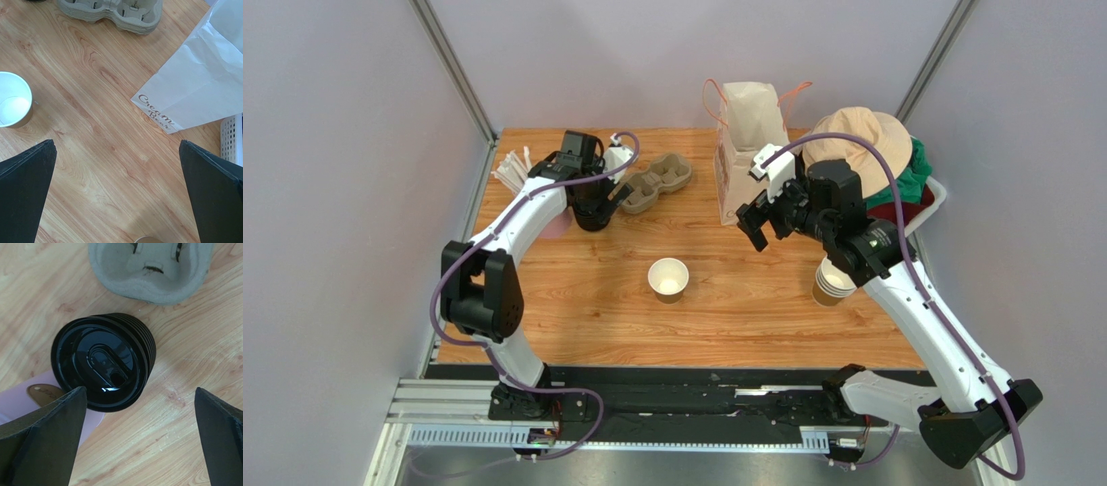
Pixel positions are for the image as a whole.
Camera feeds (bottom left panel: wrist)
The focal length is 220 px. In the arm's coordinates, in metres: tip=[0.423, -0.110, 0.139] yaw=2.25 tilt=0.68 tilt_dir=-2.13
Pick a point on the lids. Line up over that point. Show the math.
Lids: at (102, 360)
Going straight down, the gripper lands at: (167, 358)
Offset right in the image ≈ -0.050 m
Offset up in the image ≈ 0.010 m
Image right, in the arm's axes = (cos(yaw), sin(yaw)) = (cos(2.25), sin(2.25)) = (-0.628, 0.778)
Image up, in the arm's axes = (-sin(yaw), cos(yaw)) = (-0.778, -0.628)
Move = offset right · image right + offset up · image up = -0.050 · (-0.628, 0.778) + 0.010 · (-0.778, -0.628) = (0.024, -0.045) m
New position = tip + move = (0.423, -0.110) + (0.024, -0.045) = (0.447, -0.155) m
Length of the move = √(0.024² + (-0.045)²) = 0.051 m
Lined up to begin with (within 0.02 m)? 0.051 ≥ 0.02, so no
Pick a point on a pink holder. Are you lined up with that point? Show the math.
Pink holder: at (13, 410)
Going straight down, the gripper lands at: (167, 358)
Offset right in the image ≈ -0.110 m
Offset up in the image ≈ -0.027 m
Image right, in the arm's axes = (cos(yaw), sin(yaw)) = (cos(2.25), sin(2.25)) = (-0.628, 0.778)
Image up, in the arm's axes = (-sin(yaw), cos(yaw)) = (-0.778, -0.628)
Move = offset right · image right + offset up · image up = -0.110 · (-0.628, 0.778) + (-0.027) · (-0.778, -0.628) = (0.090, -0.069) m
New position = tip + move = (0.423, -0.110) + (0.090, -0.069) = (0.513, -0.179) m
Length of the move = √(0.090² + (-0.069)²) = 0.113 m
Lined up (within 0.02 m)? 0.113 ≥ 0.02, so no
